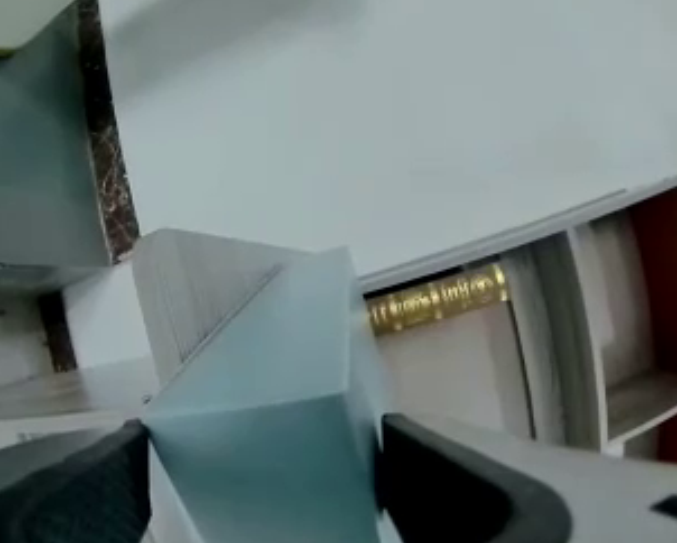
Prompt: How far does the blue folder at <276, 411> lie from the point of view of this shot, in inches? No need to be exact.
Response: ~3 inches

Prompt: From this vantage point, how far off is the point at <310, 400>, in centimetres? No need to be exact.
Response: ~7 centimetres

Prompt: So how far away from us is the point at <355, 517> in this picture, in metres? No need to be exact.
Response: ~0.08 metres

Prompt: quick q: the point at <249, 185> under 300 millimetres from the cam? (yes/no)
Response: No

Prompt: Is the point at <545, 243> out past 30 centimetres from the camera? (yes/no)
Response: Yes

